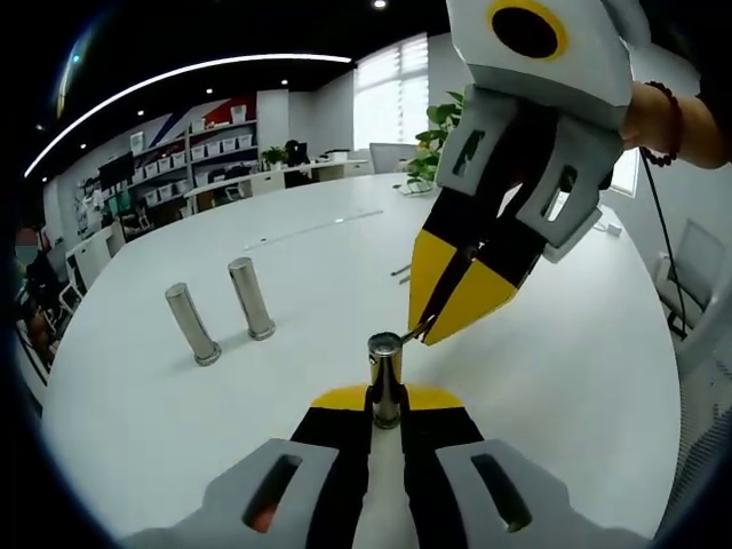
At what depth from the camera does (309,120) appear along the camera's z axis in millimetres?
4682

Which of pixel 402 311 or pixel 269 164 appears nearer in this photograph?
pixel 402 311

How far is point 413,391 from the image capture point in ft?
0.309

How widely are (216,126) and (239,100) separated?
89.2 cm

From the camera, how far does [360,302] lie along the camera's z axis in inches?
8.84

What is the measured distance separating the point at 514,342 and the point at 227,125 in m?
5.571

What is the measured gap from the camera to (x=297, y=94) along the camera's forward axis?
4.227 meters

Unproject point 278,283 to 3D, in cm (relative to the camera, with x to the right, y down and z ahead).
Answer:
(-11.6, 0.5, 25.7)

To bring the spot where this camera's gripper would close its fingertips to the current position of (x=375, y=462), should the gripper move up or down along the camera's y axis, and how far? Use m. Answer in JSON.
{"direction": "down", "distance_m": 0.037}

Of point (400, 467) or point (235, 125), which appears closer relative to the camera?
point (400, 467)

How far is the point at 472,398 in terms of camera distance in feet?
0.431

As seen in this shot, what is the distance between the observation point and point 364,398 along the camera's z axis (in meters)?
0.089

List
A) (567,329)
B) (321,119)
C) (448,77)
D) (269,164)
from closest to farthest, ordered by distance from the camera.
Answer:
(567,329) < (448,77) < (269,164) < (321,119)

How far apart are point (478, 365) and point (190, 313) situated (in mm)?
211

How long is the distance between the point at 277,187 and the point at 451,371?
2926 millimetres

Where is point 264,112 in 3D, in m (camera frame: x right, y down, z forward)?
(-2.553, -3.632, 3.924)

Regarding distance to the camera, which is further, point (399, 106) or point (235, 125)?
point (235, 125)

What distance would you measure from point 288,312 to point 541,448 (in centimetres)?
22.5

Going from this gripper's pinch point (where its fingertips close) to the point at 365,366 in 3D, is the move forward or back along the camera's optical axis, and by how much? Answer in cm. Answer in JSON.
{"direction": "forward", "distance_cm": 4.4}

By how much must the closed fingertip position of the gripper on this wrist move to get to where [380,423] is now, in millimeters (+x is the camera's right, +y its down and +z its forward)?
(-4, 21, 1)

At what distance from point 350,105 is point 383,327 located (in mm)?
4931

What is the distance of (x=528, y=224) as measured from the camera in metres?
0.079

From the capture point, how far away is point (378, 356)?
0.301 feet

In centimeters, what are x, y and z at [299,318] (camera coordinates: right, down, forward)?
(-7.3, 3.5, 20.4)

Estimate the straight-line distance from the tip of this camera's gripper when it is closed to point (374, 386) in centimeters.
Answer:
1.9

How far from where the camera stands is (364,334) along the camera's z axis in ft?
0.614

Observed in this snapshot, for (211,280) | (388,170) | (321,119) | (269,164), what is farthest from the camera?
(321,119)
